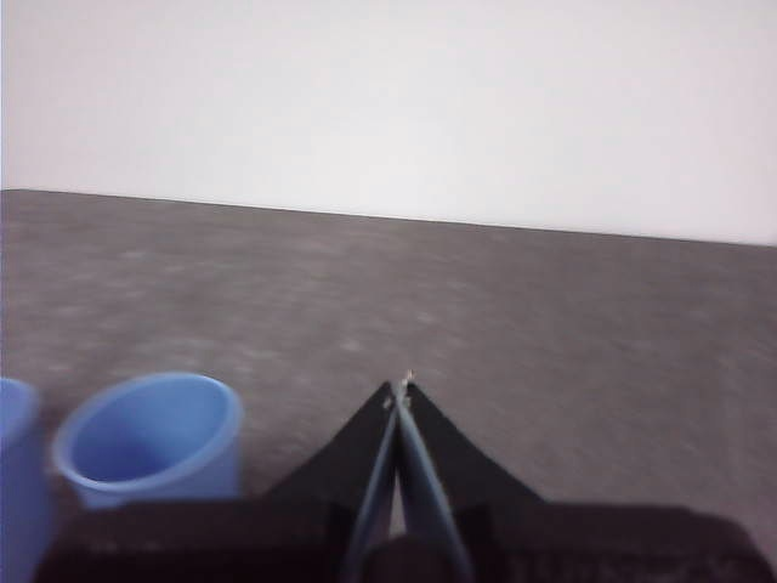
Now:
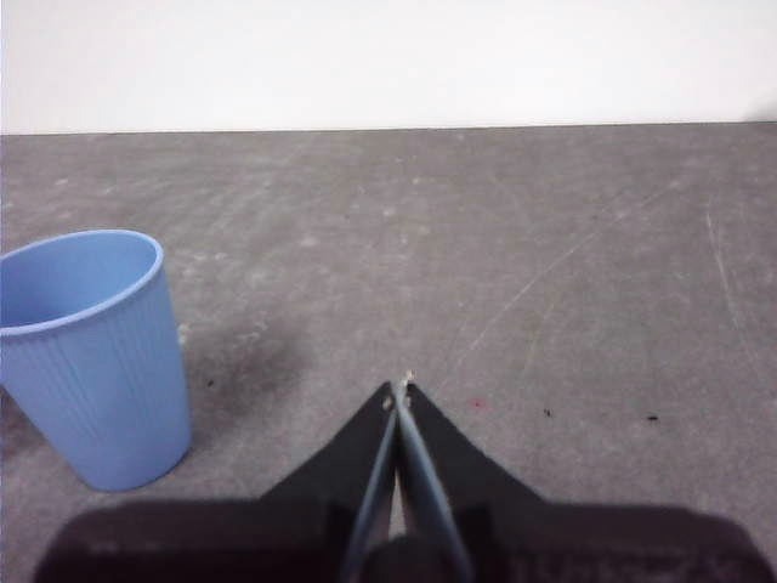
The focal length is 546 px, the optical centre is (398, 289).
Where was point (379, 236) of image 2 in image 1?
[416, 346]
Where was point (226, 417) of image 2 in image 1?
hidden
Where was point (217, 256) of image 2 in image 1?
[269, 355]
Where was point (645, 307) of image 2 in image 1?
[657, 459]
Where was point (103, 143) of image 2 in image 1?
[173, 213]
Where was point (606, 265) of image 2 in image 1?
[625, 405]
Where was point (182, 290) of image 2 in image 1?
[236, 390]
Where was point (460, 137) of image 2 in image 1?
[500, 237]
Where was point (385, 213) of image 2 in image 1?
[424, 320]
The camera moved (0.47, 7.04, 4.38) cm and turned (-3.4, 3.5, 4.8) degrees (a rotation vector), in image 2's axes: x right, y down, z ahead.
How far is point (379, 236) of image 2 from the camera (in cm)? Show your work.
Match in image 1: (416, 346)
Lens distortion: small
Corrected for the turn = (416, 346) rotated by (3.4, -3.5, -4.8) degrees = (386, 313)
Shift in y = 313 − 236 = 77 px
Pixels from centre = 313 − 289 = 24 px
Depth = (focal length × move down − pixels from centre × move ahead) ÷ shift = (546 × 7.04 − 24 × 4.38) ÷ 77 = (3843.84 − 105.12) ÷ 77 = 3738.72 ÷ 77 = 48.6 cm
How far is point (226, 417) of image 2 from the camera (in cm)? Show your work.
Match in image 1: hidden, so can't triangulate
Depth by eye ≈ 30.4 cm
